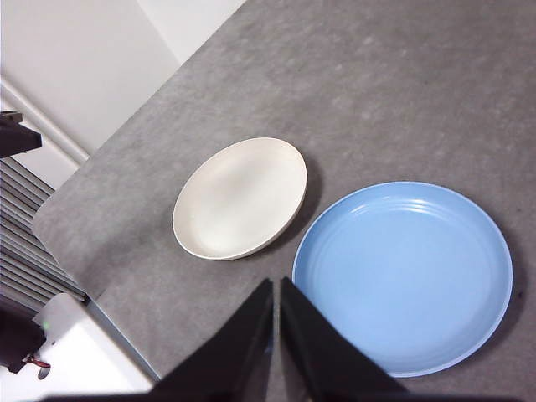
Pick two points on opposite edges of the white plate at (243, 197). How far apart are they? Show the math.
Physical size ≈ 19.6 cm
Opposite edges: (189, 251), (293, 146)
Apparent size = √((293 - 189)² + (251 - 146)²) = 148 px
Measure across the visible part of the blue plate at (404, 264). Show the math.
Physical size ≈ 19.1 cm
Opposite edges: (340, 200), (483, 343)
Apparent size = √((483 - 340)² + (343 - 200)²) = 202 px
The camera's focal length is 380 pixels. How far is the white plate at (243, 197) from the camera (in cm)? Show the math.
Distance = focal length · physical size / apparent size = 380 · 19.6 / 148 = 50.3 cm
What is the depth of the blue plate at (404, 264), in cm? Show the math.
Distance = focal length · physical size / apparent size = 380 · 19.1 / 202 = 35.9 cm
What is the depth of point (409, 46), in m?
0.57
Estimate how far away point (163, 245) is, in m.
0.54
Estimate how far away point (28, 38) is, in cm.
117.2
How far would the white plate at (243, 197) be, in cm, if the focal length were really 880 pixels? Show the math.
Distance = focal length · physical size / apparent size = 880 · 19.6 / 148 = 116.5 cm
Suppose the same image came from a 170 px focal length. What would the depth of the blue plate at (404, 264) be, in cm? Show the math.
Distance = focal length · physical size / apparent size = 170 · 19.1 / 202 = 16.1 cm
